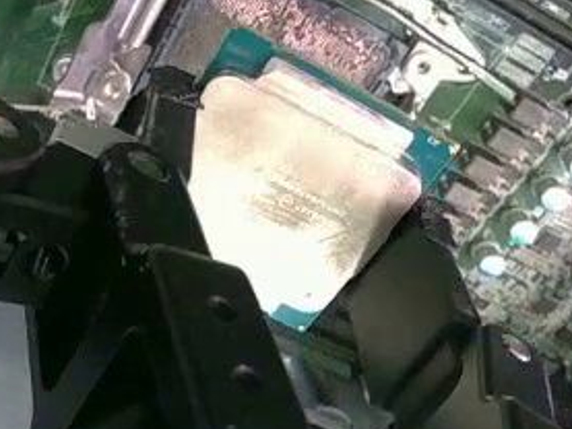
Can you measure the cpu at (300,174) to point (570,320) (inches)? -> 6.8 inches.
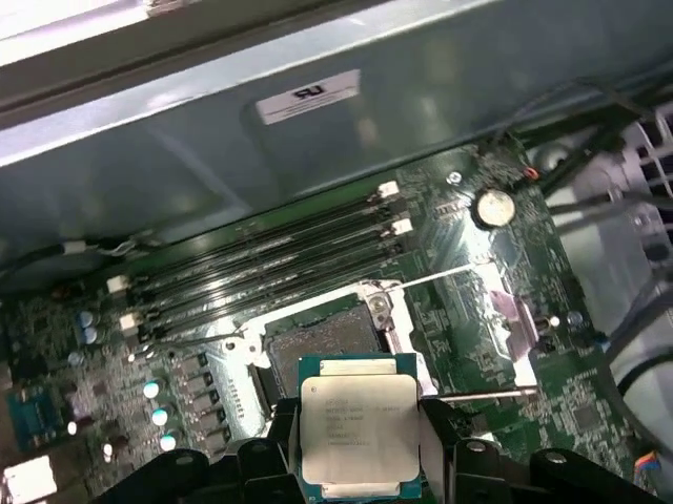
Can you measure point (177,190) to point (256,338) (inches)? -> 3.7 inches.
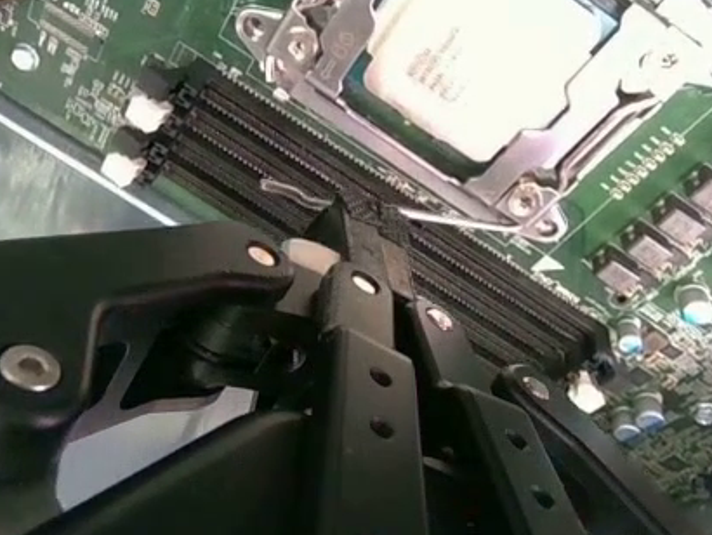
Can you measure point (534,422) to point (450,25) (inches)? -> 3.6 inches.
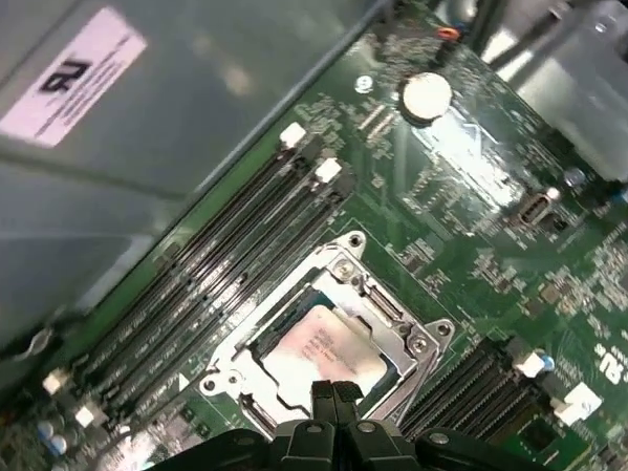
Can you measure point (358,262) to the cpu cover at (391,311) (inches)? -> 1.0 inches.
